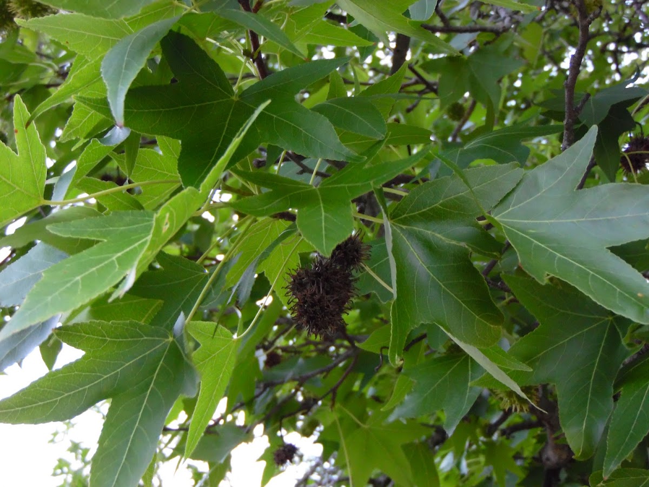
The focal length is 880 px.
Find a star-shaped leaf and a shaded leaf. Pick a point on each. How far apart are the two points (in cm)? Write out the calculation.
Star-shaped leaf: at (227, 111), depth ≈ 38.0 cm
Shaded leaf: at (445, 257), depth ≈ 37.7 cm
Gap across the image ≈ 11.3 cm
Depth gap = 38.0 − 37.7 = 0.3 cm
Total distance = √(gap across the image² + depth gap²) = √(11.3² + 0.3²) = 11.3 cm
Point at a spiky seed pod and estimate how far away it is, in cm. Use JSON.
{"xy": [326, 289], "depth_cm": 40.6}
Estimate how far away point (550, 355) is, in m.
0.424
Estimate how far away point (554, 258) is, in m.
0.362
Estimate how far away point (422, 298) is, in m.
0.379
